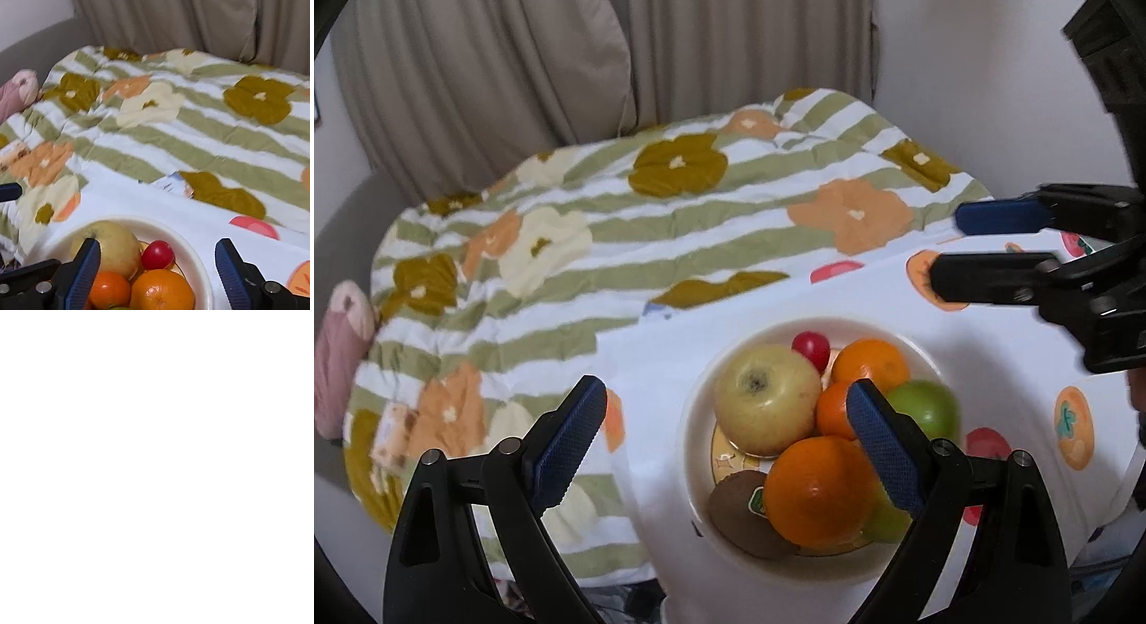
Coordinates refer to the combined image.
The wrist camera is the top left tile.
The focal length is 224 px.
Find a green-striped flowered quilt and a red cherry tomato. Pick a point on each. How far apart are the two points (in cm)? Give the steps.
Green-striped flowered quilt: at (227, 141), depth ≈ 61.0 cm
Red cherry tomato: at (158, 255), depth ≈ 21.3 cm
Offset across the image ≈ 28.6 cm
Depth offset = 61.0 - 21.3 = 39.7 cm
Straight-line distance = √(offset across the image² + depth offset²) = √(28.6² + 39.7²) = 48.9 cm
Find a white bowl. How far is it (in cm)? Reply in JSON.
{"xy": [200, 282], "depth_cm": 18.7}
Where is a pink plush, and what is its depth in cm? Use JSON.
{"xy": [6, 101], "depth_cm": 74.7}
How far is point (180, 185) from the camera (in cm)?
52.8
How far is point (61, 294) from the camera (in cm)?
7.4
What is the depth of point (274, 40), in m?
0.768
